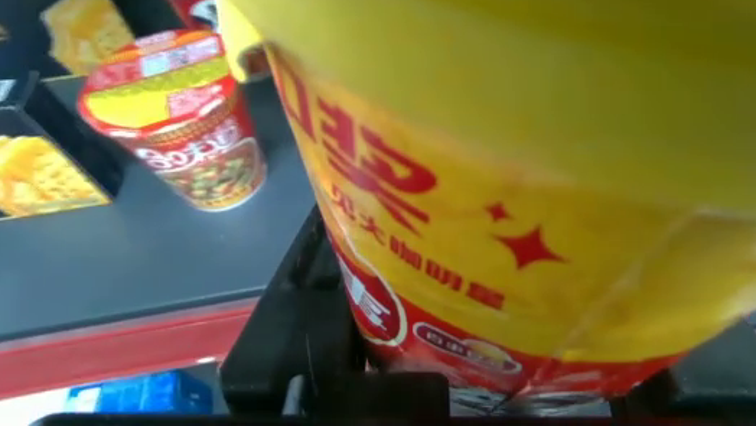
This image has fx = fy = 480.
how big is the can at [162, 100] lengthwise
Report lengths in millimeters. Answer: Probably 117 millimeters.
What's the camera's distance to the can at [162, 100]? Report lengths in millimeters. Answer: 271 millimeters or so.
